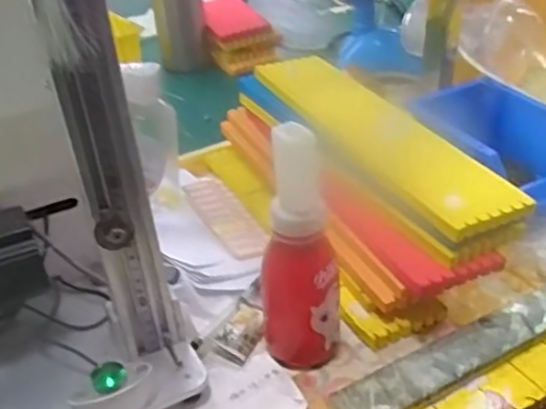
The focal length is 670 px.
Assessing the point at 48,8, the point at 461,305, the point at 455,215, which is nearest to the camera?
the point at 48,8

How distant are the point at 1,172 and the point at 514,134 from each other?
0.521 metres

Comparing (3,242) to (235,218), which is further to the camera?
(235,218)

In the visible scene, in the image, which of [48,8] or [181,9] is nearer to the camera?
[48,8]

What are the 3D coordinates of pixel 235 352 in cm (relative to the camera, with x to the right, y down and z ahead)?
(-2.9, 11.6, 52.1)

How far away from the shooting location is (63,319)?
56.3cm

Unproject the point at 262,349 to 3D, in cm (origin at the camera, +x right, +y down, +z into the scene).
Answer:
(-0.8, 11.6, 53.0)

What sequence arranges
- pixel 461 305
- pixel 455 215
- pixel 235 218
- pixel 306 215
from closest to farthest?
pixel 306 215
pixel 455 215
pixel 461 305
pixel 235 218

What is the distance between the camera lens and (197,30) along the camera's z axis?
3.672 feet

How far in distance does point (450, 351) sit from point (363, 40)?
0.640 m

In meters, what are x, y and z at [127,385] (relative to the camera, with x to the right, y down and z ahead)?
(-0.099, 0.124, 0.455)

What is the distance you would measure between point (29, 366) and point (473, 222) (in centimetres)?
35.7

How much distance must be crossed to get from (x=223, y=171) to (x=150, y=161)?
0.366 feet

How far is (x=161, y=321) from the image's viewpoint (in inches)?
19.90

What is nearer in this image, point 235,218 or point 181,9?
point 235,218

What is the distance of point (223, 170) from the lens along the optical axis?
0.789 meters

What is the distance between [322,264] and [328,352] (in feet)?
0.284

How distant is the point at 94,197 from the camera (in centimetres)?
43.5

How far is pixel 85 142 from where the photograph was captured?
0.413 m

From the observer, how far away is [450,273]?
502mm

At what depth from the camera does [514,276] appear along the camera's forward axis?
591mm

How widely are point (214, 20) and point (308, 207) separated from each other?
81.6cm

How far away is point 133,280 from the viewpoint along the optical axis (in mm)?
473
